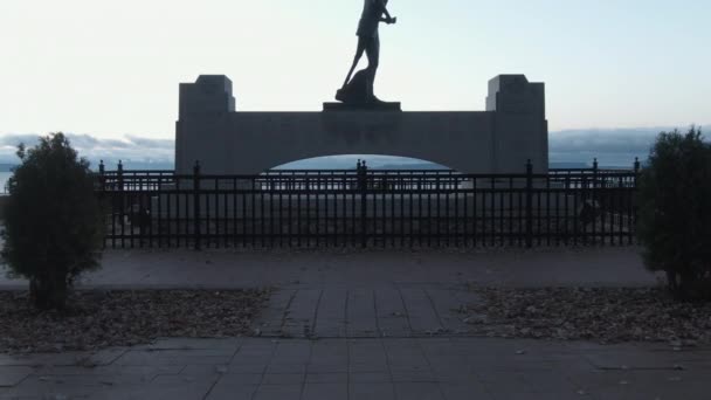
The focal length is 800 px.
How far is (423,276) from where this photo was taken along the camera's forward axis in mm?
11445

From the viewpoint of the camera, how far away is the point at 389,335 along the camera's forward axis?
308 inches

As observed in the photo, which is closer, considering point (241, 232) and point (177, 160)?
point (241, 232)

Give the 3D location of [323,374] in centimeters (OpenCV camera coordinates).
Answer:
(-26, 141, 646)

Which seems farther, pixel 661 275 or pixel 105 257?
pixel 105 257

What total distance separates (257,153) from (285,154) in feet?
2.35

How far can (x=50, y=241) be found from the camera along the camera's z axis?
28.8 ft

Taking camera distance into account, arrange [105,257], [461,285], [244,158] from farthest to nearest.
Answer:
[244,158]
[105,257]
[461,285]

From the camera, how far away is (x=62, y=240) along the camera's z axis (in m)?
8.77

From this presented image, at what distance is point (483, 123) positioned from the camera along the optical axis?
67.5 ft

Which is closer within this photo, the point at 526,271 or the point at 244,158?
the point at 526,271

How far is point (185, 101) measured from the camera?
20.2m

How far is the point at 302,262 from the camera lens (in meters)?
13.1

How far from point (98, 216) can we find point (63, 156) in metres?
0.79

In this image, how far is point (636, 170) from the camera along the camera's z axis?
639 inches

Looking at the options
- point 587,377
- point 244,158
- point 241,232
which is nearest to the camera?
point 587,377

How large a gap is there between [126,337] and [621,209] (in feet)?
33.5

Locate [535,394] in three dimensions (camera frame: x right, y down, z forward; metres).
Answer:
(1.31, 1.42, 5.88)

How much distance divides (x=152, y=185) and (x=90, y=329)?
965 centimetres

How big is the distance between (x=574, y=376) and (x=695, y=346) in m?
1.69

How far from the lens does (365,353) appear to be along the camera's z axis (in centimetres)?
713

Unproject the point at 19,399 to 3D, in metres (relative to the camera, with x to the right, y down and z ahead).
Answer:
(-2.43, 1.44, 5.81)

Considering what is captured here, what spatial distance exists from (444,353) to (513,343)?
81 centimetres
